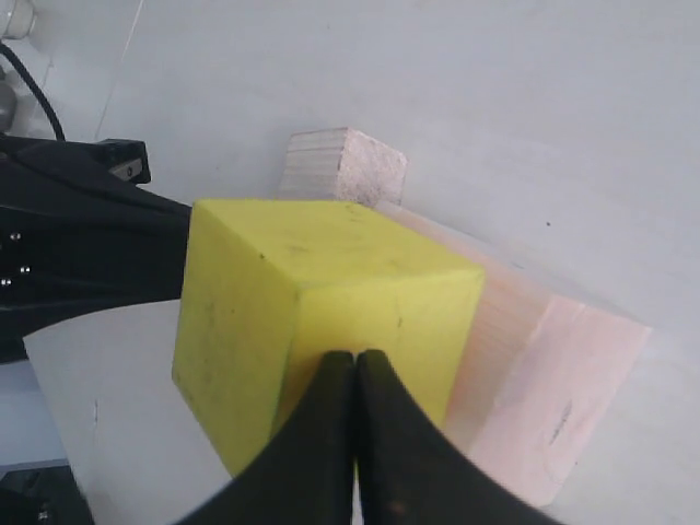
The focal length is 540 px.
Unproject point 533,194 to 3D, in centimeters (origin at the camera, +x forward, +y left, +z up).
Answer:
(24.8, -8.4, 2.2)

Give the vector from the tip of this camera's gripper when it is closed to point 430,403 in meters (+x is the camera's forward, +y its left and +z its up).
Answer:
(0.032, -0.021, -0.011)

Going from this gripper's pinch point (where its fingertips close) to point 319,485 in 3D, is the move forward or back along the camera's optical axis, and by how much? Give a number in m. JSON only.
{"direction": "back", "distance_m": 0.051}

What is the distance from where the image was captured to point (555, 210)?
0.24m

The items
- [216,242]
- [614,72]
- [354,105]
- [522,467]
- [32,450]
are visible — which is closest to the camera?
[216,242]

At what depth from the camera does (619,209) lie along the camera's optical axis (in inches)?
8.61

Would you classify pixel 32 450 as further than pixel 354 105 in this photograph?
Yes

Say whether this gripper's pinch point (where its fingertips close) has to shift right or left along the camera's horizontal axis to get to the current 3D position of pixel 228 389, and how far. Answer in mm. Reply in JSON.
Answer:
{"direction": "left", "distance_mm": 32}

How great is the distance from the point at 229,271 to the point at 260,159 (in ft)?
0.98

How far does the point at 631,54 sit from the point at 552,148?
0.05 m

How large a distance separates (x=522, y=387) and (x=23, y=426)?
1.38 metres

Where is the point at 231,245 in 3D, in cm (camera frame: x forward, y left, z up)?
(13.9, 3.0, -0.1)

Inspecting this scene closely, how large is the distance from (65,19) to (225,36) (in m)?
0.70

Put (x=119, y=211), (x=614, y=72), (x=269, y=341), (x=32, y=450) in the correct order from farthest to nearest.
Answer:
(x=32, y=450) > (x=614, y=72) > (x=119, y=211) > (x=269, y=341)

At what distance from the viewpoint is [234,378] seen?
0.13 m

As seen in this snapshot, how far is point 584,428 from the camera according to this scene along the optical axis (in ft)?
0.65

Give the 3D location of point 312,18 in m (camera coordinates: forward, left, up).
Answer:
(0.416, 0.028, 0.172)

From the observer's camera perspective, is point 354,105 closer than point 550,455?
No

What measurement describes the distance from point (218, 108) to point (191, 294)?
14.69 inches

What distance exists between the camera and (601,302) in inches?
8.52

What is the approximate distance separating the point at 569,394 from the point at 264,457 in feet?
0.45

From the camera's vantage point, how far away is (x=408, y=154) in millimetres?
311

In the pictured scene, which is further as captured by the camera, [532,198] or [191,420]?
[191,420]

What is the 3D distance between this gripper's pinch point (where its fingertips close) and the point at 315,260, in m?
0.03

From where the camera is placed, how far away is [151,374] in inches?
18.79

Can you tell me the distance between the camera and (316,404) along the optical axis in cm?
9.2

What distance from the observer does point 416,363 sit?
0.14 m
